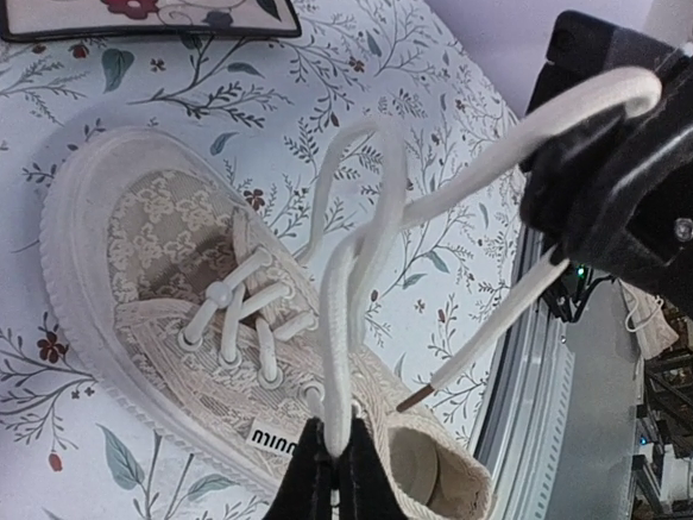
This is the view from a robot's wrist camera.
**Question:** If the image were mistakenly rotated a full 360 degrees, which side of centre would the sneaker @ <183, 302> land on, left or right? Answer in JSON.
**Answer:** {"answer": "left"}

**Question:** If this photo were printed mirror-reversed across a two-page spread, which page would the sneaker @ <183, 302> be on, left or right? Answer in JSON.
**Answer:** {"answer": "right"}

